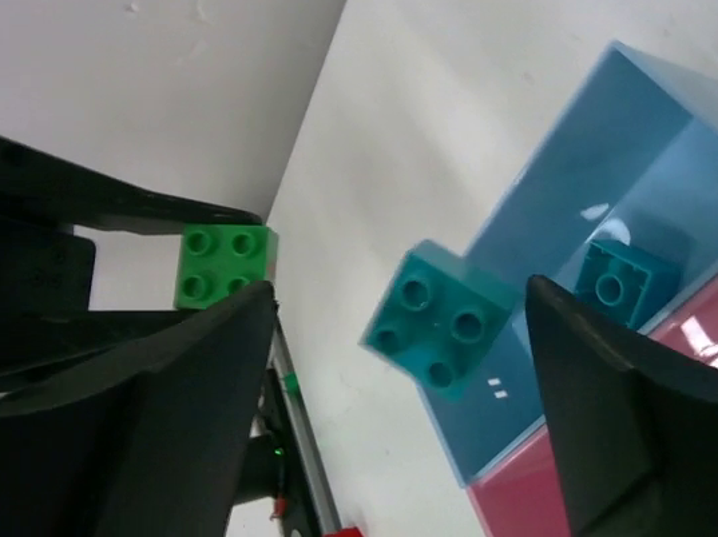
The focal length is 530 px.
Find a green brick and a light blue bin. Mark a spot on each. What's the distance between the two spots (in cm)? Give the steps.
Green brick: pixel (223, 257), depth: about 19.3 cm
Light blue bin: pixel (661, 162), depth: about 22.2 cm
Difference across the image: about 17.8 cm
Depth difference = 22.2 - 19.3 = 2.9 cm
Total distance = sqrt(difference across the image^2 + depth difference^2) = sqrt(17.8^2 + 2.9^2) = 18.0 cm
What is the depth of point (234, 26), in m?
0.548
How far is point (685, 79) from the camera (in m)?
0.171
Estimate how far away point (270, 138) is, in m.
0.665
